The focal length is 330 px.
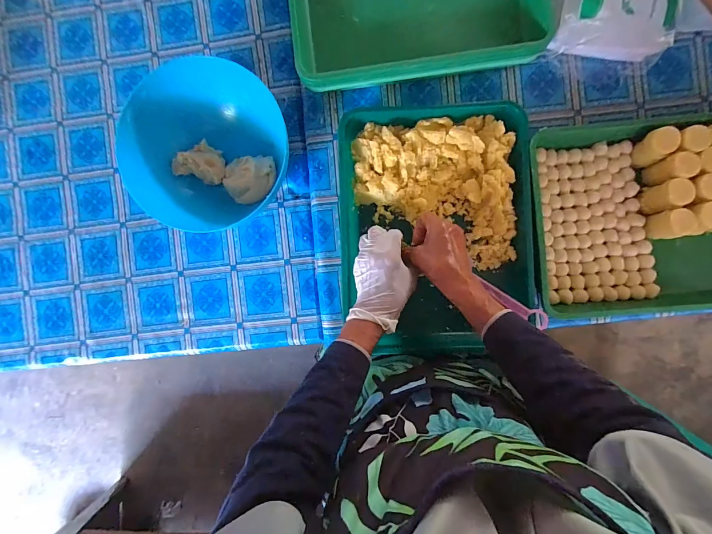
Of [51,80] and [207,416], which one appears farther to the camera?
[207,416]

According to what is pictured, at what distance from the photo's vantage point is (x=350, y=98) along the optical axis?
1.718ft

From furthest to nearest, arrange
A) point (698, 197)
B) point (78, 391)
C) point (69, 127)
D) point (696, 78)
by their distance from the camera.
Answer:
point (78, 391) > point (69, 127) > point (696, 78) > point (698, 197)

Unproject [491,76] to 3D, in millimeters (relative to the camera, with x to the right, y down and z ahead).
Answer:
(211, -297, 512)

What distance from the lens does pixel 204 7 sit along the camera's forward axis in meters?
0.565

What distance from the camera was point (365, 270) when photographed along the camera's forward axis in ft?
1.419

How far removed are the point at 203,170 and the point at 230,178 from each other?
5.1cm

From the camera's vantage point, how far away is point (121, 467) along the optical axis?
128.2 cm

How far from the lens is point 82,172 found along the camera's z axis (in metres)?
0.577

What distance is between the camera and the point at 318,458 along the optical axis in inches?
13.34

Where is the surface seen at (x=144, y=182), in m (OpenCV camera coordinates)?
(-0.320, -0.128, 0.497)

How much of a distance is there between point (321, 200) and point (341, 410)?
1.037 feet

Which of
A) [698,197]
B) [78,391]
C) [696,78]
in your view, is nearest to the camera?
[698,197]

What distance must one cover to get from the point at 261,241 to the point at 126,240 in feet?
0.787

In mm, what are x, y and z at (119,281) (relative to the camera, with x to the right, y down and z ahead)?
(-421, 25, 584)

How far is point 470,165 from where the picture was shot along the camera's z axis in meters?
0.480

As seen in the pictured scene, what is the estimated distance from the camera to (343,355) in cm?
39.5

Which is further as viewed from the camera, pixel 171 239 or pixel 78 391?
pixel 78 391

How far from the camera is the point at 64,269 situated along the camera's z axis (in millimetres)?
581

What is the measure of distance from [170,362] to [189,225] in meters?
1.008

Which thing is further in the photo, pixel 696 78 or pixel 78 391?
pixel 78 391

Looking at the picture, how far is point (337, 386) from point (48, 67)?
73.6cm

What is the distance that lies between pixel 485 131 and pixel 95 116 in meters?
0.655
